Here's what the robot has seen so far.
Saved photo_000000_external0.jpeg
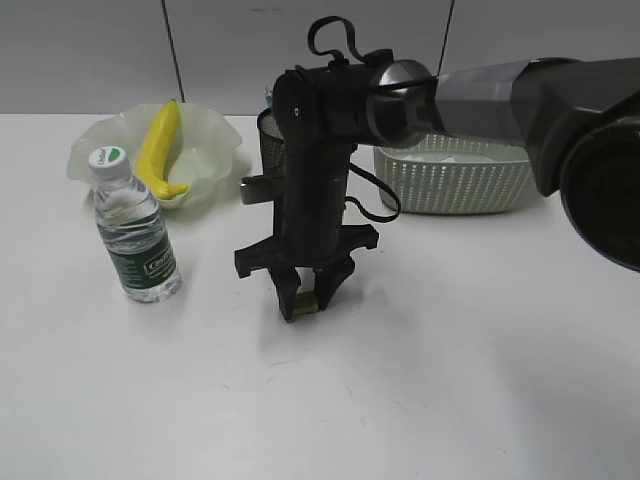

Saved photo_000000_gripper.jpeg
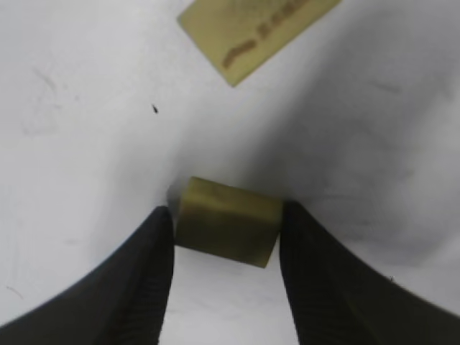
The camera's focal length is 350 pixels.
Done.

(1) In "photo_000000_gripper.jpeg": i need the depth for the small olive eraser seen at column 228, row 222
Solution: 11.3 cm.
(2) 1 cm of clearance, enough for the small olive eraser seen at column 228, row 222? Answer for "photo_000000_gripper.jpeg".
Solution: No.
